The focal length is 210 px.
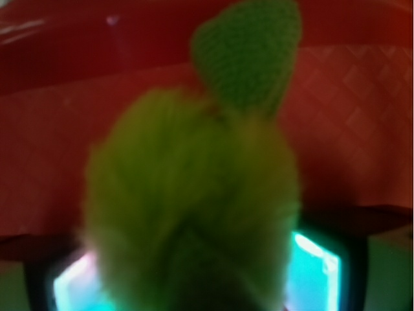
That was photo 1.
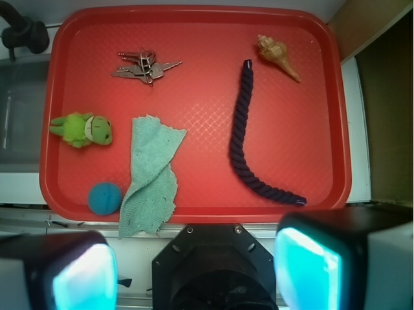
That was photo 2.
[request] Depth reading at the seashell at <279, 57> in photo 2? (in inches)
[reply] 10.7
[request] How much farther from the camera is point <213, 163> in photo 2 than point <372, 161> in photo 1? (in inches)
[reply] 8.1
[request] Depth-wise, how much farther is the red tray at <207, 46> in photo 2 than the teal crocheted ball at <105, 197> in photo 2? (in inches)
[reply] 1.8
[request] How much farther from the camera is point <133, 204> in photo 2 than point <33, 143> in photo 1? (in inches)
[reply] 7.3
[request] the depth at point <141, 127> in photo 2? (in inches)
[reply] 10.6
